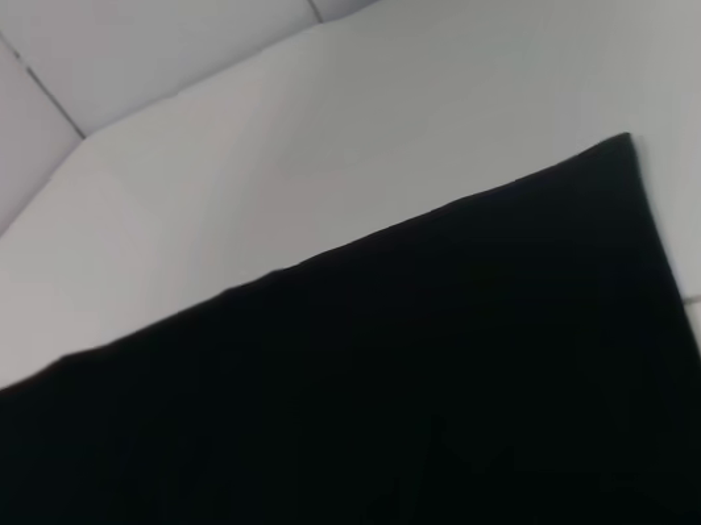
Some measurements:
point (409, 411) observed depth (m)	0.359
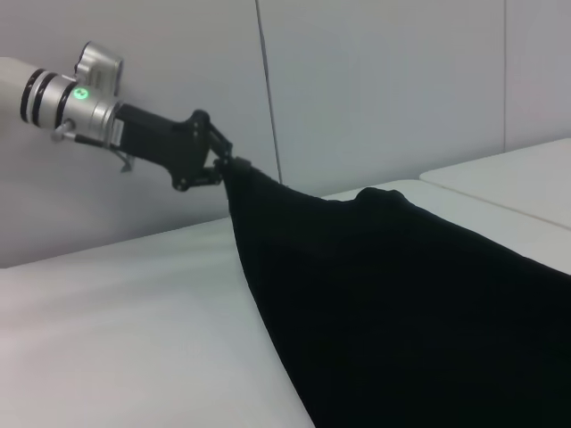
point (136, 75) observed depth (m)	0.684
